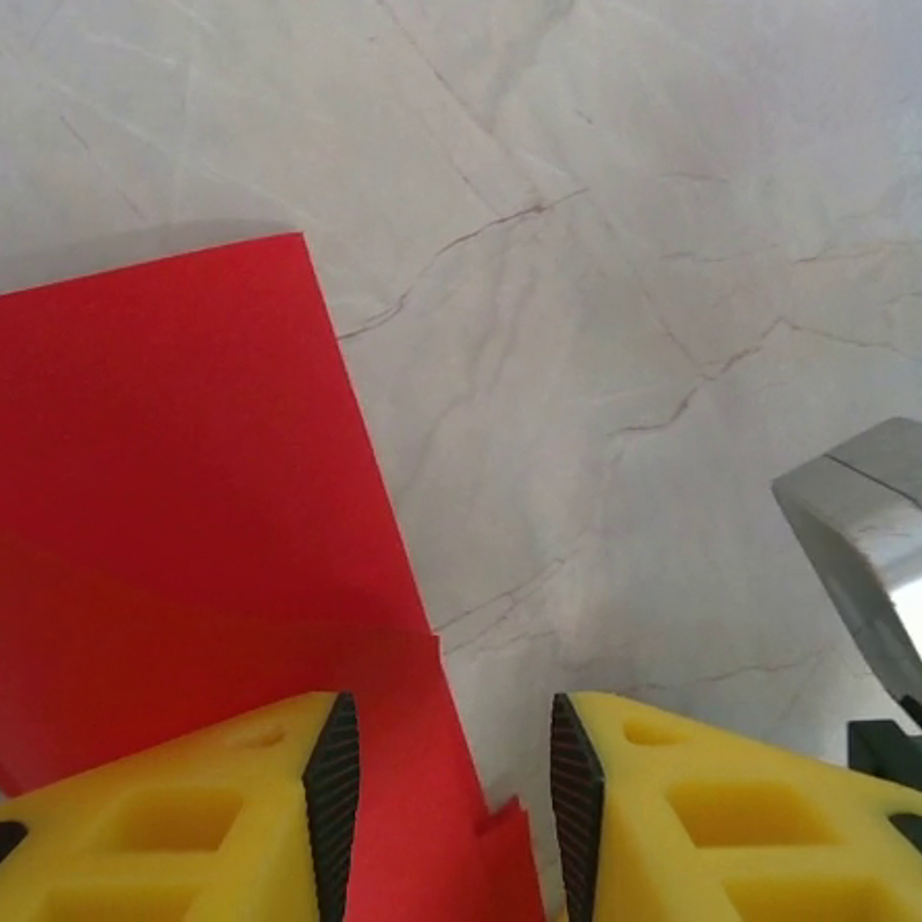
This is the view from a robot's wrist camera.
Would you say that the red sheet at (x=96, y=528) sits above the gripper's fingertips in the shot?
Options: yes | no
yes

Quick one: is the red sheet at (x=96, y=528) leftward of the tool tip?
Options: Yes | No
Yes

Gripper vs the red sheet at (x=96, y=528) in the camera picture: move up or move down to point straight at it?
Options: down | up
up

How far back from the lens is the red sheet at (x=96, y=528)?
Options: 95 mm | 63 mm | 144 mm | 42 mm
95 mm

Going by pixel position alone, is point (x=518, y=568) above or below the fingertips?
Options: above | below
above

